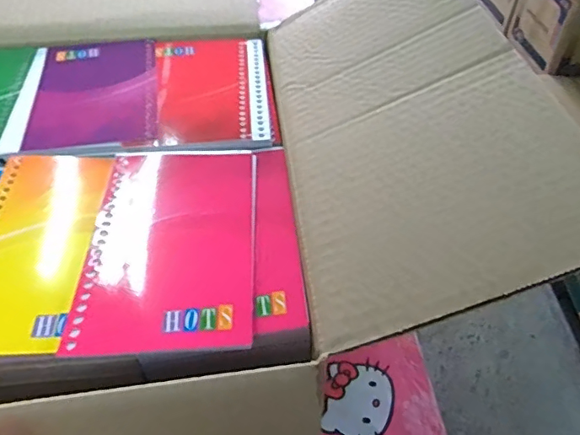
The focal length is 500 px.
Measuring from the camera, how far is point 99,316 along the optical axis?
228mm

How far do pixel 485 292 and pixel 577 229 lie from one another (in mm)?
45

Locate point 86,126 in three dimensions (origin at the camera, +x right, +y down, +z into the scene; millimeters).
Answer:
(-129, -58, 328)

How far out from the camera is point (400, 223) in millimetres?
232

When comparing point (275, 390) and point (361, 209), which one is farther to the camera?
point (361, 209)

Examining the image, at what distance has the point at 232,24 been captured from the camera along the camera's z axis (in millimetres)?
413

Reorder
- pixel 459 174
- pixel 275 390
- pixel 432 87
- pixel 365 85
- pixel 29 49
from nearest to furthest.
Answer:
pixel 275 390 → pixel 459 174 → pixel 432 87 → pixel 365 85 → pixel 29 49

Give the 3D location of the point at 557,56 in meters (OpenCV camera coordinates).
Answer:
(0.893, -0.537, 1.601)

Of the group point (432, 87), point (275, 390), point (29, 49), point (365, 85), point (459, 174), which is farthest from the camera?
point (29, 49)

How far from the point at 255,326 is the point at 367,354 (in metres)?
0.333

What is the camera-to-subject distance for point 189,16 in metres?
0.418

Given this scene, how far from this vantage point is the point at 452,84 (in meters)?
0.275

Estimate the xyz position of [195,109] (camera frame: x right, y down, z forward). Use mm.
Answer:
(-63, -73, 340)

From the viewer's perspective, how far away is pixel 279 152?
0.315 meters

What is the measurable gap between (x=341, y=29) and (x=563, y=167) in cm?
20.1

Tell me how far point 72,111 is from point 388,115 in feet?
0.677

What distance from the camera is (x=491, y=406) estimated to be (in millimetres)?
1318

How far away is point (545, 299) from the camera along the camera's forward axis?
1.517 meters

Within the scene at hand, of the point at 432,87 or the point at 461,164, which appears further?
the point at 432,87

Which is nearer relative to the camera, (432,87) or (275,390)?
(275,390)

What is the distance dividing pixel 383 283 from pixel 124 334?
0.116 meters

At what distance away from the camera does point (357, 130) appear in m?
0.287

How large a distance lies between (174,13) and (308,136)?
0.648 ft
